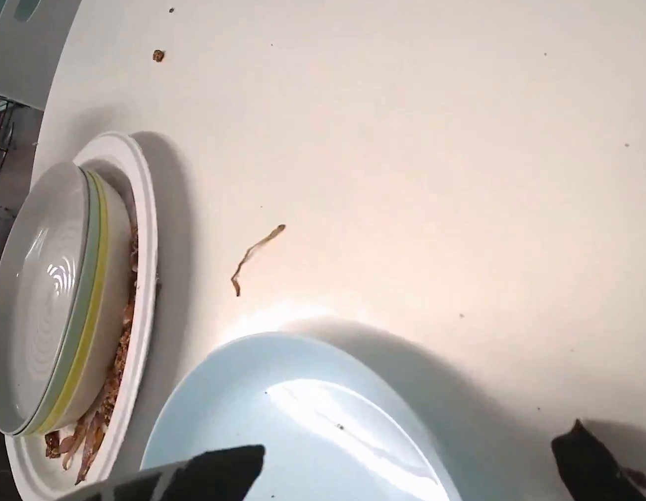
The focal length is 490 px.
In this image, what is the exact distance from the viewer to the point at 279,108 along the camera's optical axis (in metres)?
0.24

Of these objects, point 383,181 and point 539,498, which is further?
point 383,181

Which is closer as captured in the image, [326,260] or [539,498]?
[539,498]

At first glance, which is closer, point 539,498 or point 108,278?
point 539,498

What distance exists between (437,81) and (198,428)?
0.17 metres

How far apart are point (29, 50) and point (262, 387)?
3.485 ft

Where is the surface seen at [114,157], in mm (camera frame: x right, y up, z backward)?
(-133, 60, -325)

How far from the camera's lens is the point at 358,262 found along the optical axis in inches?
7.09

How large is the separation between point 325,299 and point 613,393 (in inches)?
4.31

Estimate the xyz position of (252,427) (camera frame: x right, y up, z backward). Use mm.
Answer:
(-31, -72, -196)

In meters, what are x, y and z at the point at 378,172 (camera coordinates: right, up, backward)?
(0.020, 0.030, -0.184)

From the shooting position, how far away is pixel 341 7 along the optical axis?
22.8cm

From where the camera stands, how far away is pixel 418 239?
0.536ft

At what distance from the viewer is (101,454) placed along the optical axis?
0.24 meters

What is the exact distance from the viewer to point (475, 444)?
12.8cm

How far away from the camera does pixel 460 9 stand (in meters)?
0.18

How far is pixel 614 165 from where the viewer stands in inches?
4.82

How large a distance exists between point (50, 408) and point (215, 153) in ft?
0.56

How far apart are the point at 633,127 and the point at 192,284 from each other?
8.26 inches

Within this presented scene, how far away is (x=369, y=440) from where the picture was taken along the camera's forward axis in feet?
0.50

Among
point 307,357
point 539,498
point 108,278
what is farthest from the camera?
point 108,278

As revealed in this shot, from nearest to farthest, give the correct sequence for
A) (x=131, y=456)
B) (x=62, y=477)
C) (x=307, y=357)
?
(x=307, y=357) → (x=131, y=456) → (x=62, y=477)

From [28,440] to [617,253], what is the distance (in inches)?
15.74
